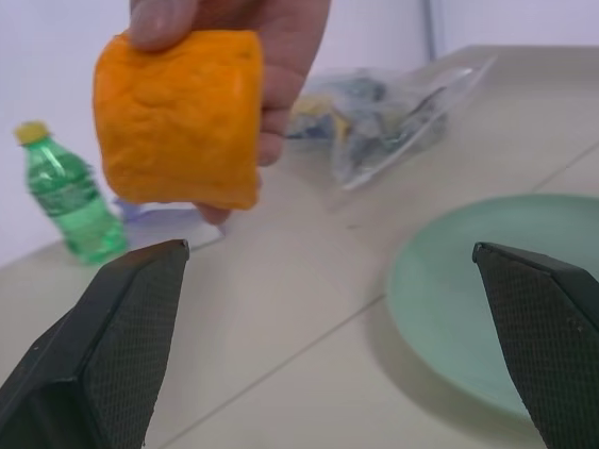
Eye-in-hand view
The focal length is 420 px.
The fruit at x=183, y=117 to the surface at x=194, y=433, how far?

Around 212 mm

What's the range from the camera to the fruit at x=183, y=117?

Around 117 mm

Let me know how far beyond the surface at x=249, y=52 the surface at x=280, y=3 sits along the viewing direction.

Around 51 mm

